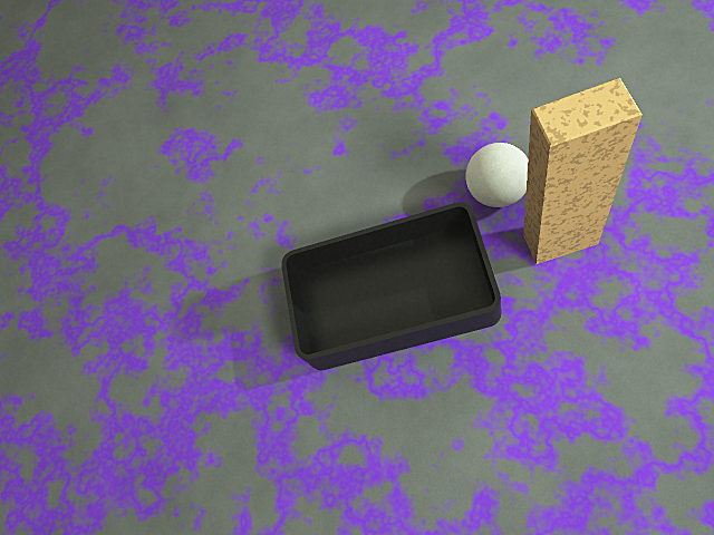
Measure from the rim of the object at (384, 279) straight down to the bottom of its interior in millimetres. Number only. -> 26
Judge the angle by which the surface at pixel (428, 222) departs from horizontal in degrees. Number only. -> 90
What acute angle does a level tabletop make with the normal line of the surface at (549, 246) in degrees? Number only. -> 0
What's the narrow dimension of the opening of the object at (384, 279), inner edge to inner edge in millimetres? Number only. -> 66
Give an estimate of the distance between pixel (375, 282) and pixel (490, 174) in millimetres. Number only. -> 97
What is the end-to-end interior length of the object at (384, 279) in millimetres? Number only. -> 116
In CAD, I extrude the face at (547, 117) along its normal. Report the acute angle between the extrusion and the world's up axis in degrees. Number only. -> 0
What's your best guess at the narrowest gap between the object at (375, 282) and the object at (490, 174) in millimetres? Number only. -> 10
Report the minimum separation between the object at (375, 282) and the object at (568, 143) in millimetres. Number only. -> 27
